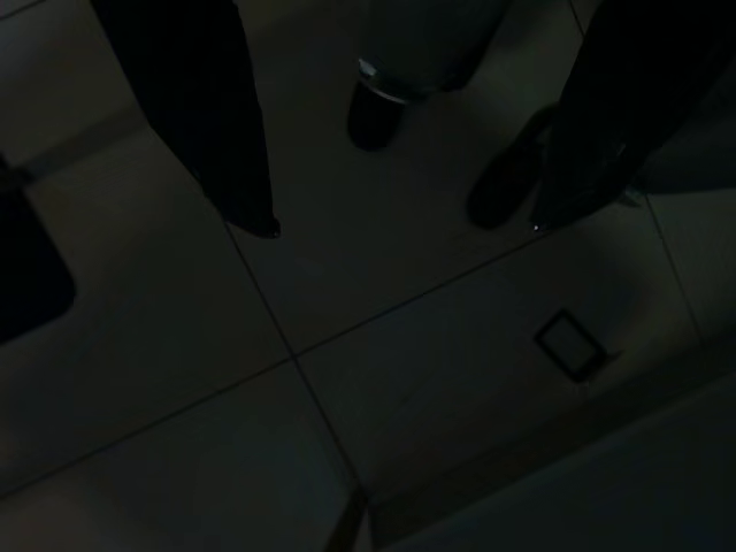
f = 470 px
From the lens, pixel x=572, y=199 is about 9.4 cm away.
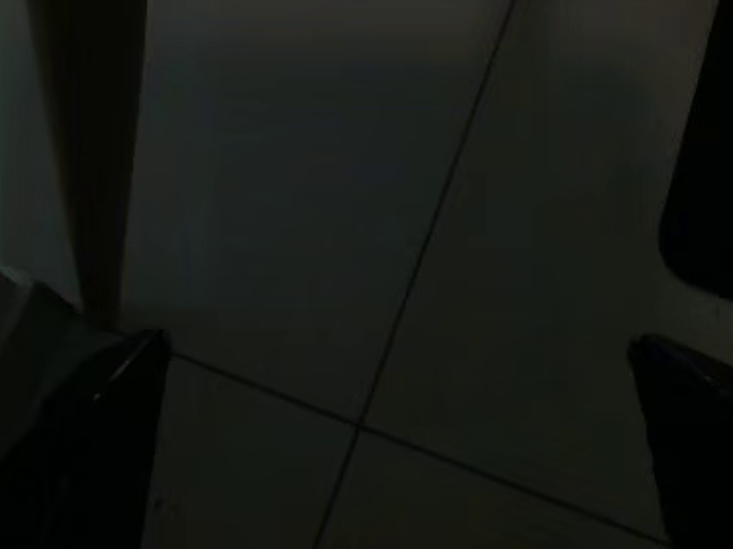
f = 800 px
From the lens, pixel x=271, y=444 is about 68.4 cm away.
